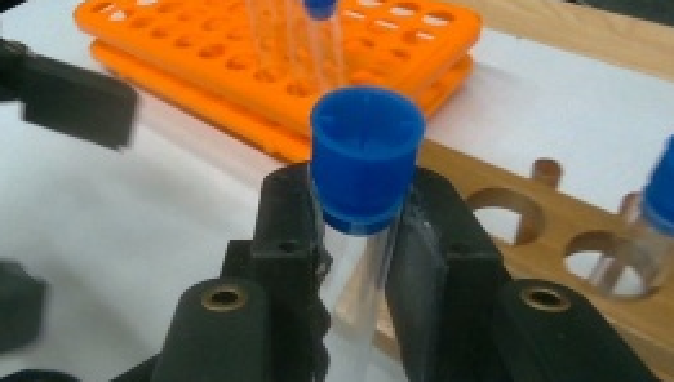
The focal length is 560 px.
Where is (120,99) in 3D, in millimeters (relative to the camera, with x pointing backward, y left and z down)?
(-189, 75, -32)

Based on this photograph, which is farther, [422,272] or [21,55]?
[21,55]

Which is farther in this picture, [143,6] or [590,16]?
[590,16]

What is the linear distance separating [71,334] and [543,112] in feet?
0.89

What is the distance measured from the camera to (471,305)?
76 millimetres

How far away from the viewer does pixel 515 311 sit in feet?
0.23

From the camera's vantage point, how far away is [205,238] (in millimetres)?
276

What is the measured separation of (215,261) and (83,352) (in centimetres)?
6.9

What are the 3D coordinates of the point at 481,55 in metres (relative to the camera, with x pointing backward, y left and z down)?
(-0.369, -0.093, -0.088)

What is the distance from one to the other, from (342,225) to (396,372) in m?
0.15

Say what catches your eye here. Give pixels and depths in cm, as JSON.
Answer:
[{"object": "orange plastic rack", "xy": [189, 16], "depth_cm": 35.1}, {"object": "wooden rack", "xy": [602, 272], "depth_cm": 14.3}]

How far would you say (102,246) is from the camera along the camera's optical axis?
27.8 centimetres

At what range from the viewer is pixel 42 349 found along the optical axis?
0.780ft

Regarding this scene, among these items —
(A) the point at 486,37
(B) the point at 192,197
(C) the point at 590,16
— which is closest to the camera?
(B) the point at 192,197

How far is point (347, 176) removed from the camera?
76 mm

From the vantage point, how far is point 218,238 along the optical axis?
0.905 ft

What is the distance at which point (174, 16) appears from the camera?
0.34 m
